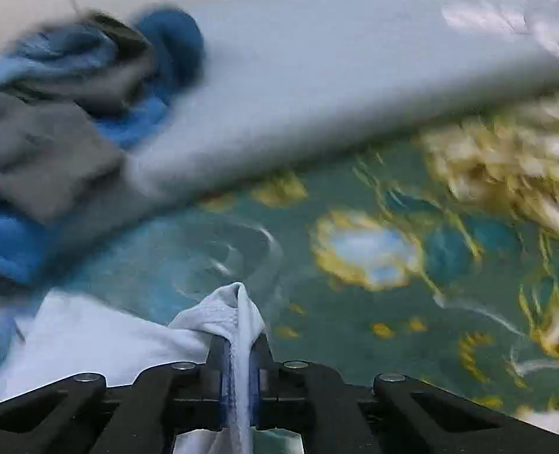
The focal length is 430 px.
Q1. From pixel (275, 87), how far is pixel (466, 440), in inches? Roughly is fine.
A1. 16 in.

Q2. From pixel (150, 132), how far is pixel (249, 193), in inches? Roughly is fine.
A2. 4 in.

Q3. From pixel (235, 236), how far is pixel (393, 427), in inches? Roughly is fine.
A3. 10 in.

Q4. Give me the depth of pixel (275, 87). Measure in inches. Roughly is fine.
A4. 17 in.

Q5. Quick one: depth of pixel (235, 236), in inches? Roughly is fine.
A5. 13 in.

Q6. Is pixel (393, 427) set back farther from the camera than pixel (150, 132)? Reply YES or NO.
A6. NO.

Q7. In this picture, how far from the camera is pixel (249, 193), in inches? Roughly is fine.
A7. 15 in.

